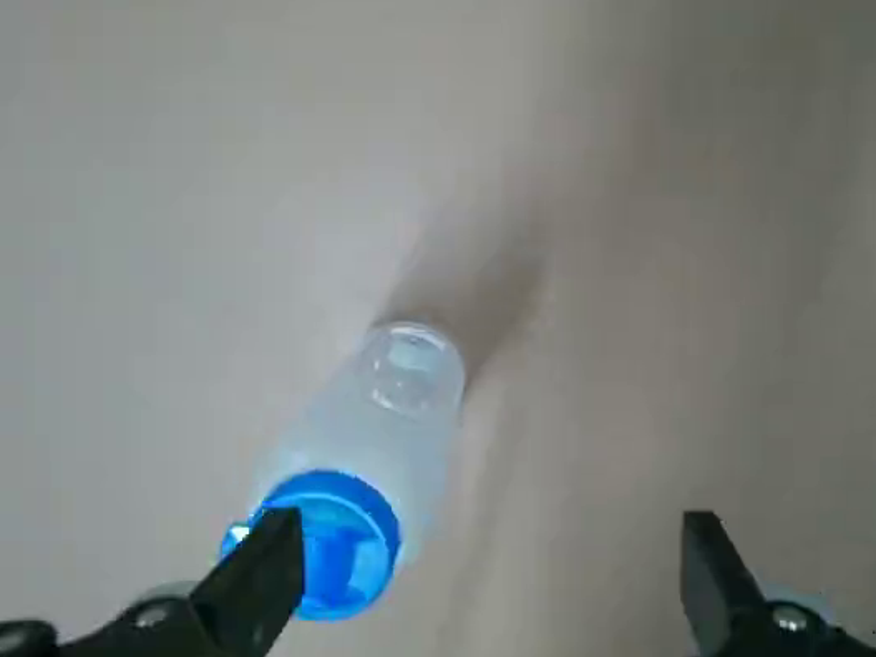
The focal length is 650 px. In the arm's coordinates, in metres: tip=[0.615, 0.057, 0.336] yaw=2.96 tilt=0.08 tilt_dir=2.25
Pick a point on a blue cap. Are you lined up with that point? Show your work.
Blue cap: pixel (329, 543)
Going straight down, the gripper lands at: (500, 300)
Error right in the image ≈ -0.067 m
Error up in the image ≈ -0.056 m
Image right, in the arm's axes = (cos(yaw), sin(yaw)) = (cos(2.96), sin(2.96)) = (-0.984, 0.181)
Image up, in the arm's axes = (-sin(yaw), cos(yaw)) = (-0.181, -0.984)
Move = error right × image right + error up × image up = -0.067 × (-0.984, 0.181) + (-0.056) × (-0.181, -0.984) = (0.076, 0.043) m
New position = tip + move = (0.615, 0.057) + (0.076, 0.043) = (0.691, 0.100) m
Distance to move = √(0.076² + 0.043²) = 0.087 m
Lined up (within 0.02 m)? 0.087 ≥ 0.02, so no
